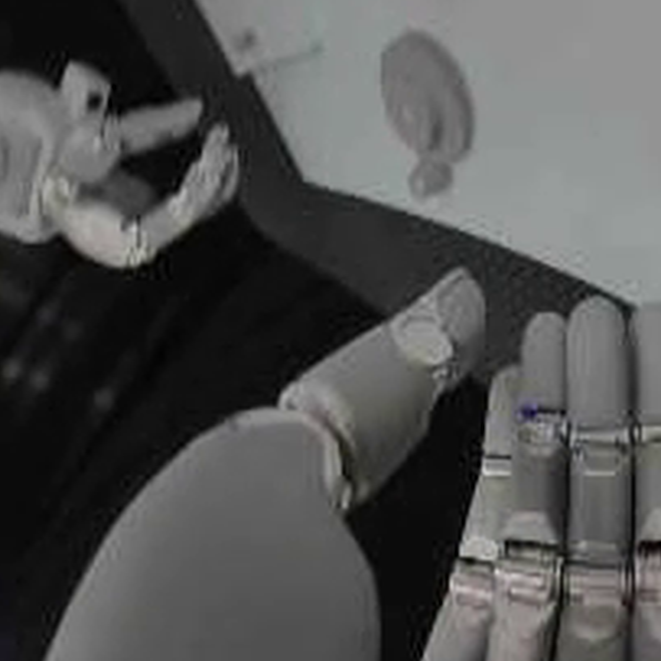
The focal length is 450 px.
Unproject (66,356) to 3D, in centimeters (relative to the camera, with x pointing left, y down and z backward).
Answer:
(76.4, 2.2, -118.7)

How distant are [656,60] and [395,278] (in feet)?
1.181

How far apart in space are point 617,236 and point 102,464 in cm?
142.6

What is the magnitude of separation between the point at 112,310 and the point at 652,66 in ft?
4.362

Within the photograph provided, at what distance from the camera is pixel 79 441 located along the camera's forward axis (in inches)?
49.80

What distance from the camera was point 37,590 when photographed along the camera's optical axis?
1.109 metres

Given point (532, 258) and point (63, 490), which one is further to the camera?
point (63, 490)

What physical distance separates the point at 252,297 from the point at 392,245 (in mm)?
939

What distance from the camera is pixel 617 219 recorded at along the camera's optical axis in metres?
0.177

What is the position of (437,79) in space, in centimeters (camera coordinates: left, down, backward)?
(-5.0, -10.4, -21.4)

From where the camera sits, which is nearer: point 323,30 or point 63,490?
point 323,30

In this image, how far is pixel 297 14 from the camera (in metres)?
0.285

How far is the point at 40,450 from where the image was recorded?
1.197 m

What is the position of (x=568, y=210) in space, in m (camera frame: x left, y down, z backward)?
(-0.115, -0.053, -0.202)

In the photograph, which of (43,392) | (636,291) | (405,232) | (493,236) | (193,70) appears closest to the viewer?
(636,291)

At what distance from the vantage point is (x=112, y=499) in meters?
1.149

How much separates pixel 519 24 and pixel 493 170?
0.079 metres

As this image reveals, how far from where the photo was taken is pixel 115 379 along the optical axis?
1293 mm

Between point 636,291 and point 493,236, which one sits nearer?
point 636,291

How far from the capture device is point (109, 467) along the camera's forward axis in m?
1.245

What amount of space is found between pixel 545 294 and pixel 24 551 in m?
1.612

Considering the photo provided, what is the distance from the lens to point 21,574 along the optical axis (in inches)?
47.06

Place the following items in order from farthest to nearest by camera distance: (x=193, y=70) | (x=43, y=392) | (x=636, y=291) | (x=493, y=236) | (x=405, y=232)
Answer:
(x=43, y=392), (x=193, y=70), (x=405, y=232), (x=493, y=236), (x=636, y=291)
